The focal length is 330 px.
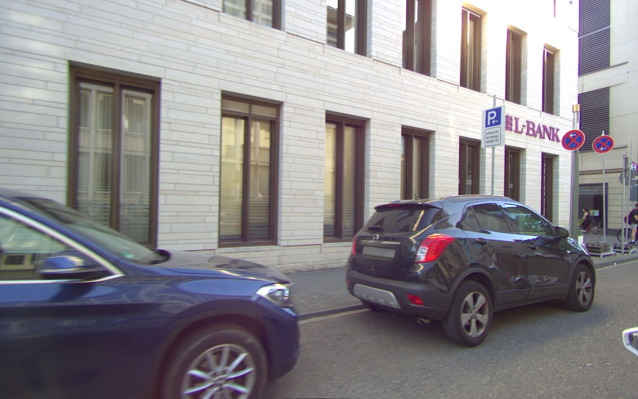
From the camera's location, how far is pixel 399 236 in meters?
3.85

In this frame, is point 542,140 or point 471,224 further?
point 542,140

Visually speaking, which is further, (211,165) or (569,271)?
(211,165)

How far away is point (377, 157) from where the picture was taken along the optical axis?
27.7 ft

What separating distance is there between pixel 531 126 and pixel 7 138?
47.9 ft

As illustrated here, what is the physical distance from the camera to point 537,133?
12.4 meters

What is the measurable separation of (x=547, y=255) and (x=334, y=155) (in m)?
5.09

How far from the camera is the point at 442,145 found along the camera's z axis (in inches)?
383

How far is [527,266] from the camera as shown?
4.23 m

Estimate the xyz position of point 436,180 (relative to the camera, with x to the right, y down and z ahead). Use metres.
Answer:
(3.38, -0.61, 9.61)

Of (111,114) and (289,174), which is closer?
(111,114)

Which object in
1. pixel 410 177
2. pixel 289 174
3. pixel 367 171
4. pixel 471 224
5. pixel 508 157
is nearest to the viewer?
pixel 471 224

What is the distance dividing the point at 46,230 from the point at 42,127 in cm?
445

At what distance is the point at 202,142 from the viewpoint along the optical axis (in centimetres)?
625

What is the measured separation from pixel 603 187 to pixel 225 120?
26446mm

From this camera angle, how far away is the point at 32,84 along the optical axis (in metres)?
5.00

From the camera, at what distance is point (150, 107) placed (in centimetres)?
608

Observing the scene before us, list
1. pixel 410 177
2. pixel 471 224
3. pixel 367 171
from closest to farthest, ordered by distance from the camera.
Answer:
1. pixel 471 224
2. pixel 367 171
3. pixel 410 177

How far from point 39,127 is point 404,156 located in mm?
8100

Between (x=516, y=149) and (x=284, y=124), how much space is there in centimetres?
947

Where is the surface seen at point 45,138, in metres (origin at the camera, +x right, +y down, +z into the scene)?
(-4.28, -0.94, 5.08)

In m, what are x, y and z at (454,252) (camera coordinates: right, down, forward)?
(1.46, 0.53, 3.57)

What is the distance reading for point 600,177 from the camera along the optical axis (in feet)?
74.3
